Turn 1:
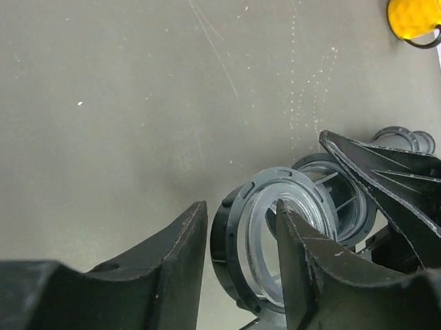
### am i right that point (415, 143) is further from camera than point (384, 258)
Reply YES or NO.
YES

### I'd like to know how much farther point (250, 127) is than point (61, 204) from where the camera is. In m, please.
approx. 0.104 m

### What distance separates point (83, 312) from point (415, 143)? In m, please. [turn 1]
approx. 0.513 m

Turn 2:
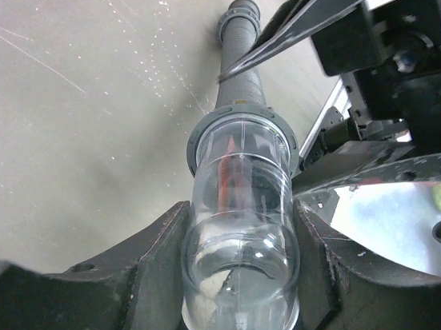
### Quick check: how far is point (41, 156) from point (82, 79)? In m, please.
approx. 0.101 m

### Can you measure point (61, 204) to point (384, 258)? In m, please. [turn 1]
approx. 0.275 m

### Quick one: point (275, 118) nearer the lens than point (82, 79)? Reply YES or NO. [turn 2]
YES

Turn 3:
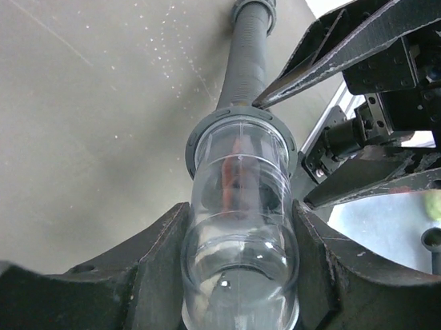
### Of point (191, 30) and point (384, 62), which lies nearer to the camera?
point (384, 62)

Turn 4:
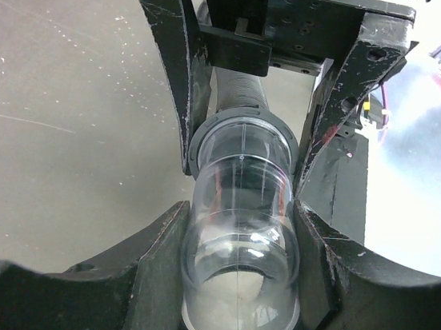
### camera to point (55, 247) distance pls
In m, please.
approx. 0.294 m

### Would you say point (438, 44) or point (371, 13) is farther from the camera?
point (438, 44)

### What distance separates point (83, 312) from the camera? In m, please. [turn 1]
approx. 0.043 m

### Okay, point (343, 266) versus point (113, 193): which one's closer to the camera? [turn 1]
point (343, 266)

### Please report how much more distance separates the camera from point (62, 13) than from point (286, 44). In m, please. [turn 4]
approx. 0.261 m

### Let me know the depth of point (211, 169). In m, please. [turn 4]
approx. 0.150 m

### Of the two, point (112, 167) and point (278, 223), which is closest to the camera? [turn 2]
point (278, 223)

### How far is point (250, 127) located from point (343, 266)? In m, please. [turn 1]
approx. 0.324 m

